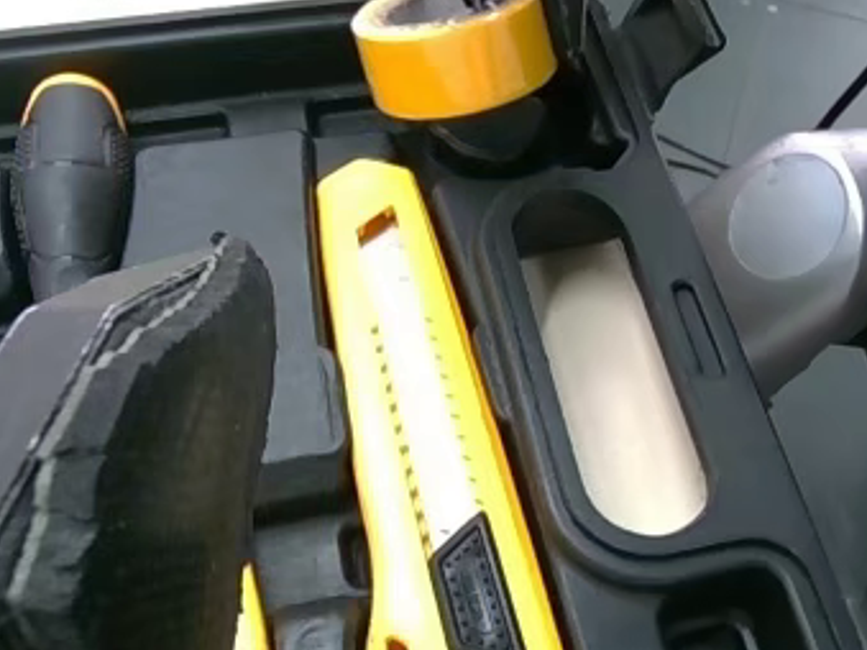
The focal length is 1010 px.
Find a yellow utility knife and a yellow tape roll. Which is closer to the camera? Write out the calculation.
Yellow utility knife: pixel (464, 648), depth ≈ 18.7 cm
Yellow tape roll: pixel (441, 60), depth ≈ 23.2 cm
Comparison: 18.7 < 23.2
Answer: yellow utility knife
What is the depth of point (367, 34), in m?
0.23
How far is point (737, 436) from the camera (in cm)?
21.9
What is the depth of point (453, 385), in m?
0.22
